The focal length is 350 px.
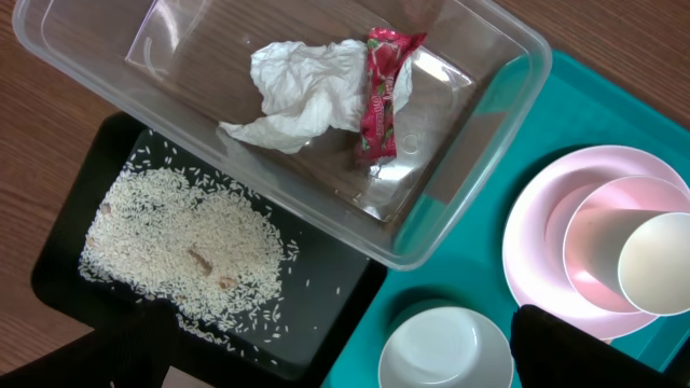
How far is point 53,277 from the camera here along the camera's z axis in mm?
320

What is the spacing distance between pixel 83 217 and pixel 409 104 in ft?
1.047

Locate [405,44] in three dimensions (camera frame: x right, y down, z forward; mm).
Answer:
(51, -129, 299)

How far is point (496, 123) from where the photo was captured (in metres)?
0.246

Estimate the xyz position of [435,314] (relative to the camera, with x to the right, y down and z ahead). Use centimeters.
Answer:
(8.7, 11.7, 34.4)

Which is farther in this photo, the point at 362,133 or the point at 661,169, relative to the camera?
the point at 661,169

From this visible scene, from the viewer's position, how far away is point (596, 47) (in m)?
0.322

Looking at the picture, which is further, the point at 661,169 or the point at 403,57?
the point at 661,169

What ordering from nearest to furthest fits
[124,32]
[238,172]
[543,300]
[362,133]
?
[238,172], [362,133], [124,32], [543,300]

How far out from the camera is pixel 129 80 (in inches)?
11.64

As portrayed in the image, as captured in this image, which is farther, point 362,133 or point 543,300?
point 543,300

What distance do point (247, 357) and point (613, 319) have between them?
1.194 ft

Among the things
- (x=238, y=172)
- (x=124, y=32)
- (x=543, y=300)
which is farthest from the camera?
(x=543, y=300)

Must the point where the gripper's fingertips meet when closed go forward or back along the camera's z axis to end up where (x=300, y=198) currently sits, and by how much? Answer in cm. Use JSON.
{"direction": "forward", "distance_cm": 15.8}

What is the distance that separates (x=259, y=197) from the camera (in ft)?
1.090

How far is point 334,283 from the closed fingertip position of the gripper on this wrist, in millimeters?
256

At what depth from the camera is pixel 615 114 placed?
32.9cm

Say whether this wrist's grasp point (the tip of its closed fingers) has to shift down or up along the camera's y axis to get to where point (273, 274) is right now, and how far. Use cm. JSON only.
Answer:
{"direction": "down", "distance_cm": 4.4}

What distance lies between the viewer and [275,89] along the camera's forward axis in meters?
0.299

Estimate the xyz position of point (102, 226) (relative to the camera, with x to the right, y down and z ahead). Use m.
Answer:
(-0.233, 0.030, 0.331)

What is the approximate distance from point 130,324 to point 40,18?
260 millimetres

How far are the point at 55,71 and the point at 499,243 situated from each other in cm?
44.6

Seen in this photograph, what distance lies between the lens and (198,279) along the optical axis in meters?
0.341

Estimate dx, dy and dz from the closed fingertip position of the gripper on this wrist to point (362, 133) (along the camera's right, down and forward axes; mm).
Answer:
(14, -83, 181)

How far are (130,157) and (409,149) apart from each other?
260mm

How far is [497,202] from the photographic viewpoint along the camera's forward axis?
338 millimetres

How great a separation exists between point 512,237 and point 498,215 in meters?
0.025
